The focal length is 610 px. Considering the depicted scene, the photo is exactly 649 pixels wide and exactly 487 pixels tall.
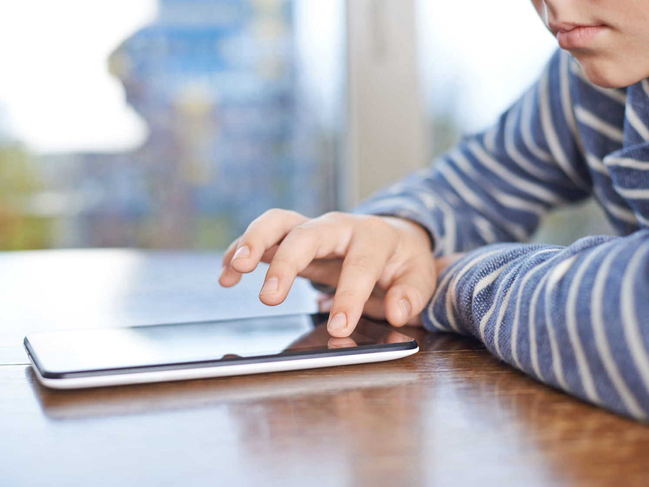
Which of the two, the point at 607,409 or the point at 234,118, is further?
the point at 234,118

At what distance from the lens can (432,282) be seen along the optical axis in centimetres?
48

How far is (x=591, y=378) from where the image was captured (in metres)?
0.29

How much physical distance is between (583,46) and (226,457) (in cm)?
42

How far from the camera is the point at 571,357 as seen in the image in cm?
30

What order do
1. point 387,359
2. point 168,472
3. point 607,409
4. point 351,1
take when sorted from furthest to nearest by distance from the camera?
point 351,1
point 387,359
point 607,409
point 168,472

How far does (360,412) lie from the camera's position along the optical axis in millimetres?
283

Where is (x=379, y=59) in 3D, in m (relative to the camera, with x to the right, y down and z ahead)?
(0.12, -0.39, 1.31)

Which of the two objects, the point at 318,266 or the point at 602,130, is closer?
the point at 318,266

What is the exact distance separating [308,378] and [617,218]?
479 millimetres

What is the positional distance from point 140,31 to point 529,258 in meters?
1.58

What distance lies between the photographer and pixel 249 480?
22 cm

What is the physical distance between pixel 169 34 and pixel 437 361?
5.15 ft

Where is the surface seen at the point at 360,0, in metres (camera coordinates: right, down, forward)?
(0.08, -0.52, 1.31)

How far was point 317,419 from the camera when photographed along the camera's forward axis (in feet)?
0.90

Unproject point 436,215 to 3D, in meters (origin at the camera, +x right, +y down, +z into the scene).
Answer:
(0.12, -0.03, 0.64)

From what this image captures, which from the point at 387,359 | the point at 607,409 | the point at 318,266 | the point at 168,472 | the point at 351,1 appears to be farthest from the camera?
the point at 351,1

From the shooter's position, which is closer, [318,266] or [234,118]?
[318,266]

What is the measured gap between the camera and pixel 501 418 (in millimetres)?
278

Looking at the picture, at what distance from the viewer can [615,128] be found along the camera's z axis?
649 millimetres

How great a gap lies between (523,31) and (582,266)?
45.0 inches

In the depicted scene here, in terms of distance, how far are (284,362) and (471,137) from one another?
22.4 inches

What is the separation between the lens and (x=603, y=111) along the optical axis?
2.15 feet
